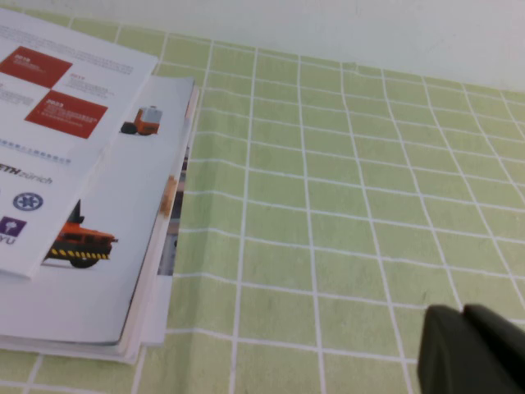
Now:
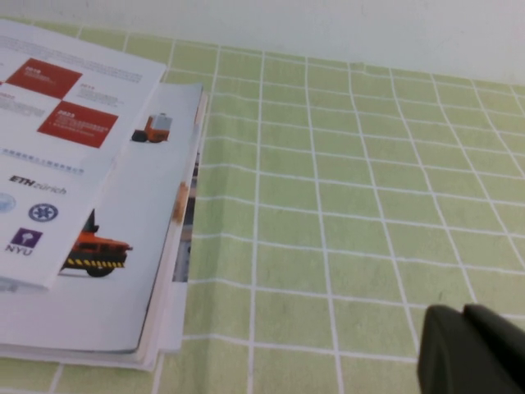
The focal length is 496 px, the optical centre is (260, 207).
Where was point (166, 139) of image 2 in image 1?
[155, 132]
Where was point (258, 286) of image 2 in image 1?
[244, 282]
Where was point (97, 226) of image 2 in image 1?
[82, 217]
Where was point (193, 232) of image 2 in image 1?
[180, 226]
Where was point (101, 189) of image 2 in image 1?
[88, 180]
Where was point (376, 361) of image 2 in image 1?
[358, 359]
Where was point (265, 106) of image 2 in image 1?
[257, 102]
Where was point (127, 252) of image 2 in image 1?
[112, 244]
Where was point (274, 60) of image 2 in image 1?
[267, 57]
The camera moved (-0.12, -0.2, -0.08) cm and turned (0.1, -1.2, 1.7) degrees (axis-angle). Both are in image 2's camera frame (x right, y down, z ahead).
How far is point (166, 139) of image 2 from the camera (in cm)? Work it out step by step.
Match in image 1: (155, 132)
Lens distortion: small
Without the rotation = (155, 132) rotated by (-0.1, 1.2, -1.7) degrees = (164, 136)
Disparity in y = 136 - 139 = -3 px, too small to triangulate
Estimated depth ~ 41.0 cm
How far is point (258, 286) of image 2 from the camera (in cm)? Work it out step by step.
Match in image 1: (244, 282)
Lens distortion: small
Without the rotation = (244, 282) rotated by (-0.1, 1.2, -1.7) degrees = (257, 283)
Disparity in y = 283 - 286 = -3 px, too small to triangulate
Estimated depth ~ 31.5 cm
